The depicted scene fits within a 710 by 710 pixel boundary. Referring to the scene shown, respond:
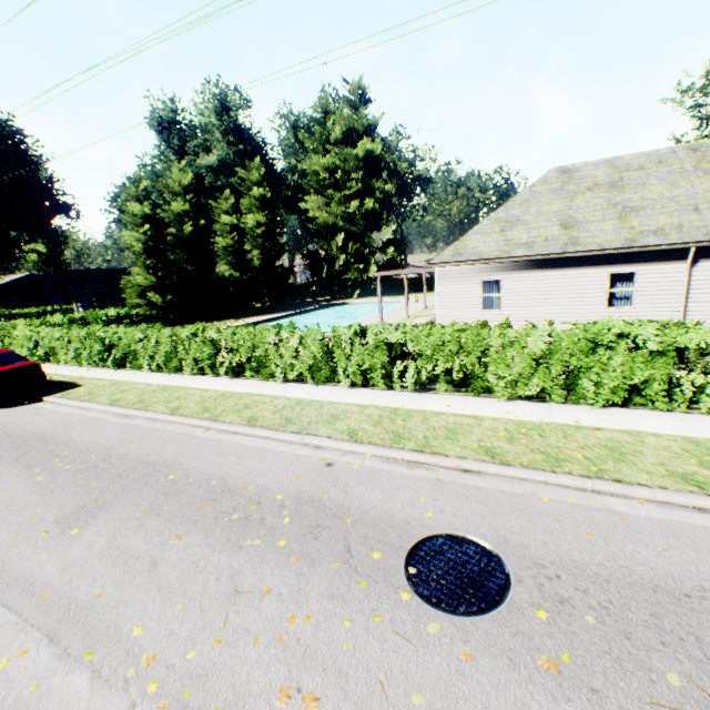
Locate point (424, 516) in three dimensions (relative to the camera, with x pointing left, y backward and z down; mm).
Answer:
(-958, -4906, 2231)

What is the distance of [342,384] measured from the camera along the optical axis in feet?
34.3

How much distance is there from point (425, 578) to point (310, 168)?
1802 inches

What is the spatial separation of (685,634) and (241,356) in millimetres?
11411

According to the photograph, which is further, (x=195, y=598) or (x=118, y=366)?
(x=118, y=366)

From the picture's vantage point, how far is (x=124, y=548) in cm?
473

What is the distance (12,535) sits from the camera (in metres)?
5.18

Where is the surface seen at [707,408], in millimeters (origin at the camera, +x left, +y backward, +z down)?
(-7364, -7422, 1125)

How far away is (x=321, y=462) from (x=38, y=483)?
529cm

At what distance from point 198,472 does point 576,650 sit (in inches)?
234

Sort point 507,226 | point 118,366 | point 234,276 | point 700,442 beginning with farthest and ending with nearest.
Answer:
point 234,276 → point 507,226 → point 118,366 → point 700,442

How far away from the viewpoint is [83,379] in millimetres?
13695

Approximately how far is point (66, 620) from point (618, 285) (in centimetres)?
1888

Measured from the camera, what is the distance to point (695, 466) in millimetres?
5352

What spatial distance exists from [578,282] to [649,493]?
1269cm

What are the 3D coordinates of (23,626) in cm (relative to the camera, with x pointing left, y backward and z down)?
(348, -373, 285)

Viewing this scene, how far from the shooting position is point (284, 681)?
3.03m

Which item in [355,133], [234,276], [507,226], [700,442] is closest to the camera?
[700,442]

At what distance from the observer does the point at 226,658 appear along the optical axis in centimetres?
325

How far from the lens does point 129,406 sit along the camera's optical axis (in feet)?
33.3

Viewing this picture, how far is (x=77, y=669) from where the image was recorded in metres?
3.26

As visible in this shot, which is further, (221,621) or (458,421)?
(458,421)

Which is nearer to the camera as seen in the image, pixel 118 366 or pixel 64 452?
pixel 64 452
